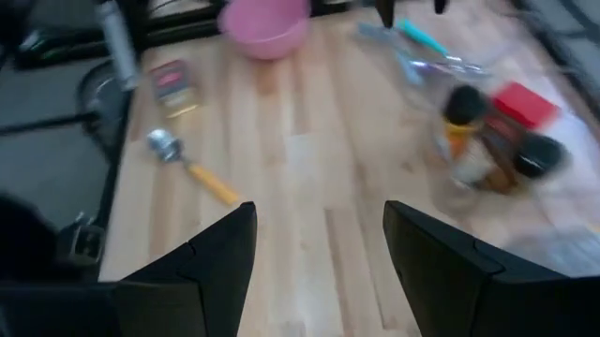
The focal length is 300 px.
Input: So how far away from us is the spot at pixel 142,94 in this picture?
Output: 571 mm.
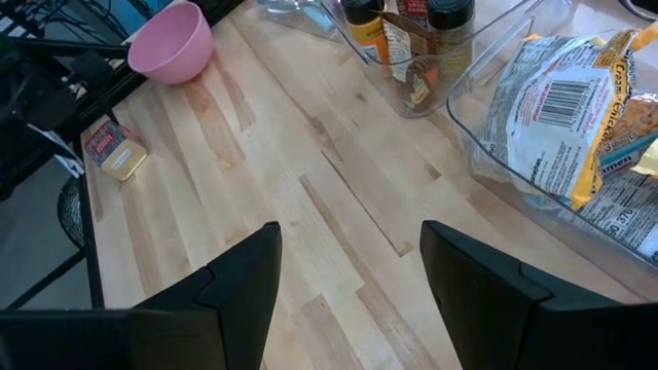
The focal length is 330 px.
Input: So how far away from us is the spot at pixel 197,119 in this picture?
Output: 539 mm.
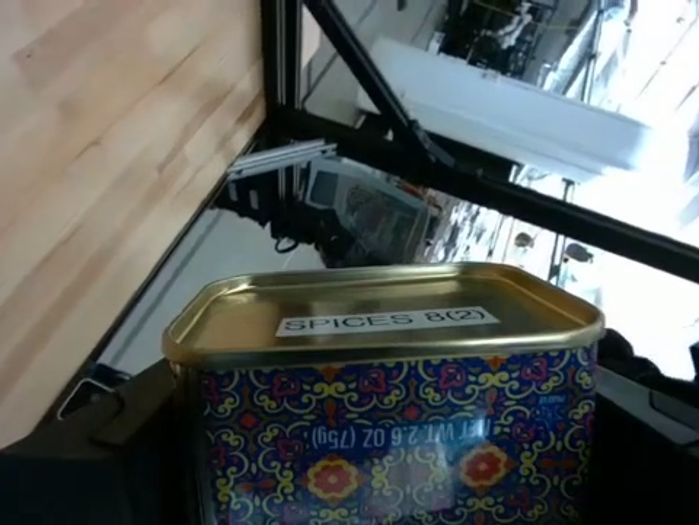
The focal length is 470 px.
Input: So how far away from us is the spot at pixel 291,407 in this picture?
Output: 65 mm.
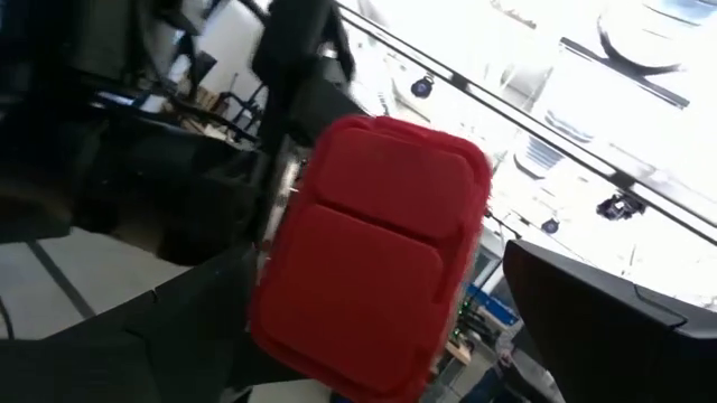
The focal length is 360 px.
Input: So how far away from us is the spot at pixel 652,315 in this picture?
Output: 66 mm.
